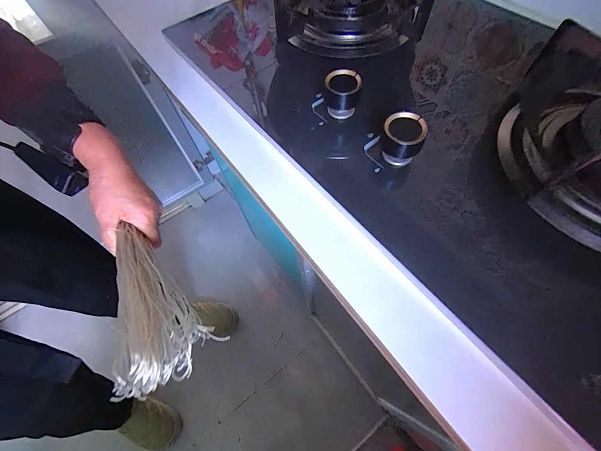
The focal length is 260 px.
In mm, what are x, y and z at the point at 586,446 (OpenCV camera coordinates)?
(199, 154, 184)

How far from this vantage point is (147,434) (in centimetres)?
81.4

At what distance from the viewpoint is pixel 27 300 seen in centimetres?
47.9

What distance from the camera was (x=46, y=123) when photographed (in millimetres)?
289

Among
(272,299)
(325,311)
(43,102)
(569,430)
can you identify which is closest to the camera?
(569,430)

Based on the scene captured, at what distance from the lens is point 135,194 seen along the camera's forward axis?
0.309 metres

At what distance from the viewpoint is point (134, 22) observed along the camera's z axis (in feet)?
1.928

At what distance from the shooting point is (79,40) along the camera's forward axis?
2.004 ft

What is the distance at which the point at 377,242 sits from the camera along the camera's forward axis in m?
0.253

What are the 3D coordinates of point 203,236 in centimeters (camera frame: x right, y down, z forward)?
(-43.2, 4.8, 116.8)

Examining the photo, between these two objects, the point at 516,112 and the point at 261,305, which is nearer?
the point at 516,112

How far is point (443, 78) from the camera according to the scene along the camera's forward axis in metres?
0.632

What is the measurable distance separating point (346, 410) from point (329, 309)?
441 millimetres

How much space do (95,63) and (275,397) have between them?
1.231 meters

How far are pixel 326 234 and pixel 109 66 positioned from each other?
751mm

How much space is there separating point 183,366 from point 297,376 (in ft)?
3.303

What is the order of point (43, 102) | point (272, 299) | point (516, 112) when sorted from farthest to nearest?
point (272, 299) → point (516, 112) → point (43, 102)

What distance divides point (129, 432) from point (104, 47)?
3.523 feet

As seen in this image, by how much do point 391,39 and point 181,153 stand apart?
0.780 meters

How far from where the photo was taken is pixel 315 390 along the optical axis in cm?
104.7

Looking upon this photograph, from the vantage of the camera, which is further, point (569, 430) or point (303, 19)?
point (303, 19)

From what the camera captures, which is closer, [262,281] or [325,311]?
[325,311]

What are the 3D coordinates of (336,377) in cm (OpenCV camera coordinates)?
(14.4, 60.7, 105.6)
